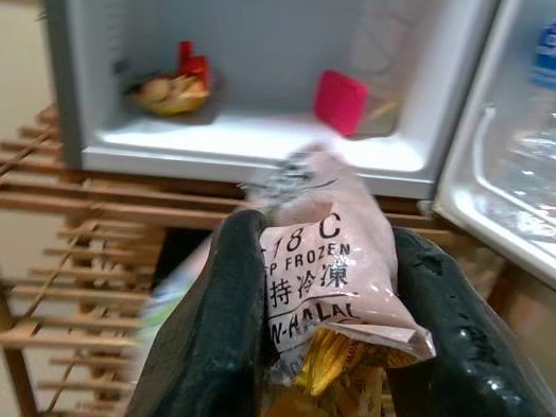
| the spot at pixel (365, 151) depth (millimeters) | 488 |
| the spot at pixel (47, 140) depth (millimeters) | 517 |
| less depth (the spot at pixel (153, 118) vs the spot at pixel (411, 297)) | spot at pixel (411, 297) |
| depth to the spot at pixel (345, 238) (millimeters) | 71 |
